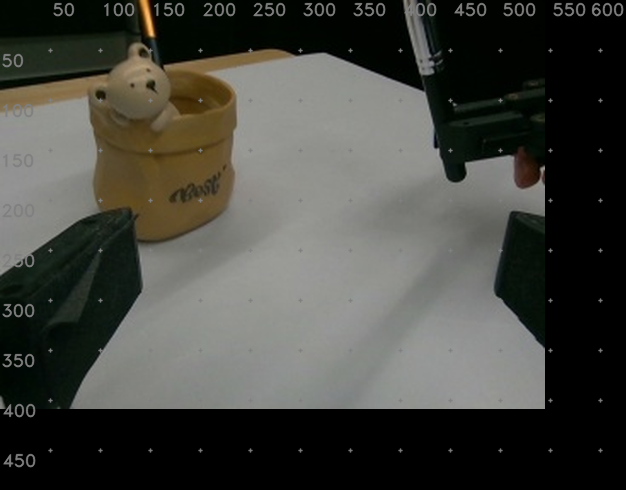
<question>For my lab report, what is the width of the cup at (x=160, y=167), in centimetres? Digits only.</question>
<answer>7.2</answer>
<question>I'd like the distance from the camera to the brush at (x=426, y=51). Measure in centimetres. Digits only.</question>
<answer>18.2</answer>
